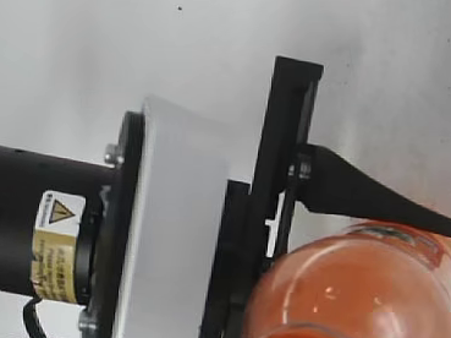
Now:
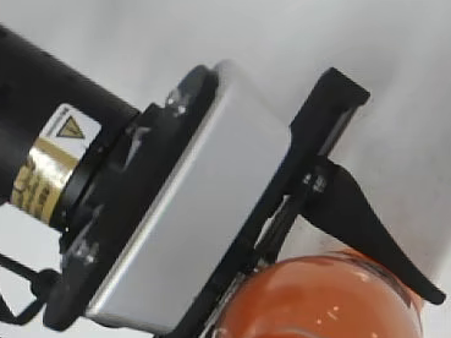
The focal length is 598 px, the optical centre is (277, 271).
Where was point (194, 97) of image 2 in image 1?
[127, 144]
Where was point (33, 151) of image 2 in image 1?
[35, 244]
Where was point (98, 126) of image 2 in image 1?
[82, 199]
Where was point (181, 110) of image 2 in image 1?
[120, 161]
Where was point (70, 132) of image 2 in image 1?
[60, 215]
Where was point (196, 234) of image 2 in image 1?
[176, 268]
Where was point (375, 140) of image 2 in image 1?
[365, 100]
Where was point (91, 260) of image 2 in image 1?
[93, 327]
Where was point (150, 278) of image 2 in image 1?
[152, 324]
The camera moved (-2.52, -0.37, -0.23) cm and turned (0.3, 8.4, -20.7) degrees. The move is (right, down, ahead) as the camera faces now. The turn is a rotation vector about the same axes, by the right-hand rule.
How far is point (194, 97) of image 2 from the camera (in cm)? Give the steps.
Match in image 1: (127, 144)
Lens distortion: small
With the camera's turn undone = (127, 144) rotated by (-0.3, -8.4, 20.7) degrees = (89, 79)
Disparity in x = 89 - 194 = -105 px
Pixels from centre = 89 - 277 = -188 px
Depth = (focal length * move right - pixels from centre * move ahead) / disparity = (598 * (-2.52) - (-188) * (-0.23)) / (-105) = (-1506.96 - 43.24) / (-105) = -1550.2 / (-105) = 14.8 cm
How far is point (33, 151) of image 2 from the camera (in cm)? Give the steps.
Match in image 1: (35, 244)
Lens distortion: small
With the camera's turn undone = (35, 244) rotated by (-0.3, -8.4, 20.7) degrees = (-45, 139)
Disparity in x = -45 - 33 = -78 px
Pixels from centre = -45 - 277 = -322 px
Depth = (focal length * move right - pixels from centre * move ahead) / disparity = (598 * (-2.52) - (-322) * (-0.23)) / (-78) = (-1506.96 - 74.06) / (-78) = -1581.02 / (-78) = 20.3 cm
